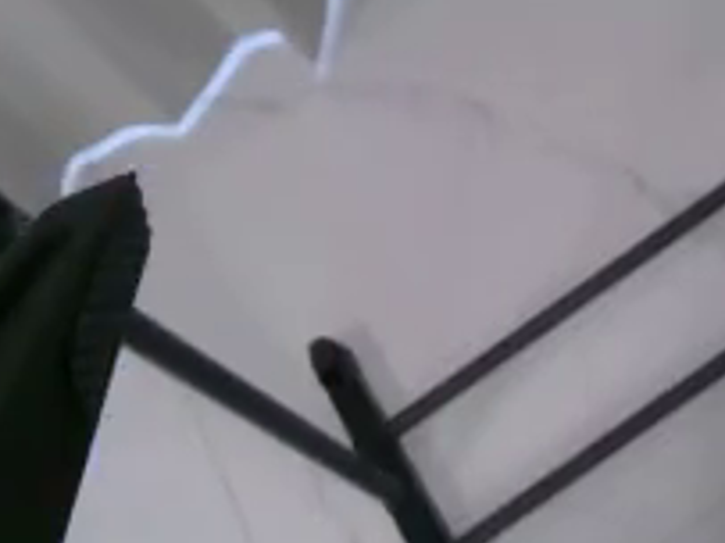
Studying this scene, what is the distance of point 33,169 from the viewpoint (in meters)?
1.437

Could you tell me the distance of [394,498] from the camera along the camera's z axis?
105.9 cm

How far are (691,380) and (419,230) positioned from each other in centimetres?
34.6

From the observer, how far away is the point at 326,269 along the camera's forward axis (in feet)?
4.165

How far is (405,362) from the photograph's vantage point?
1.175m

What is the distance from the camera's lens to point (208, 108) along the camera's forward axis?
57.19 inches

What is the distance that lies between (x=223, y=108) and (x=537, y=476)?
0.637m

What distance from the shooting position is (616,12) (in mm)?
1254

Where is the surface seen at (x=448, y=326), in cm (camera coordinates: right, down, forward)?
(9.0, 5.4, 116.9)

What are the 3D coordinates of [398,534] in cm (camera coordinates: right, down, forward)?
(3.7, 24.4, 109.6)

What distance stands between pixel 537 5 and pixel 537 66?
0.284 ft

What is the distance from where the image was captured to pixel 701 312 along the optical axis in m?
1.056

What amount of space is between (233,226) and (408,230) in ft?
0.729

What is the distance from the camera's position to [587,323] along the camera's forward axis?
1102 mm

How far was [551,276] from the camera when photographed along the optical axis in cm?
114.1

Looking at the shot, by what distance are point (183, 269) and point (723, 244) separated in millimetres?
611

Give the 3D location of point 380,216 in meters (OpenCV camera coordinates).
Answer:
(0.024, -0.062, 1.270)
